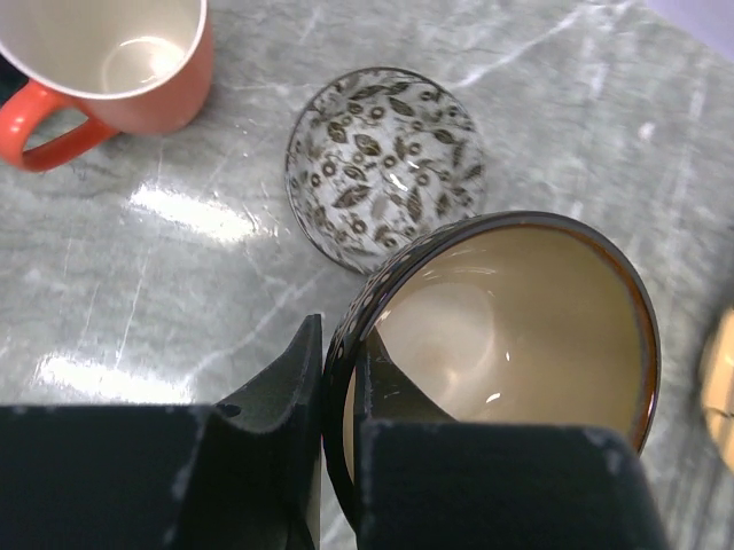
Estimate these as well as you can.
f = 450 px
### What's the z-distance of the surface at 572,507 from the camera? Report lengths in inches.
1.2

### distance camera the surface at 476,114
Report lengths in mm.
322

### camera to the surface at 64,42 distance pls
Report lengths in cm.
22.2

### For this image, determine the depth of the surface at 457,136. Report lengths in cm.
26.9

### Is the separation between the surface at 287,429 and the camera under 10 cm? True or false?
True

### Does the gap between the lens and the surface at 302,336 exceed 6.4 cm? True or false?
True

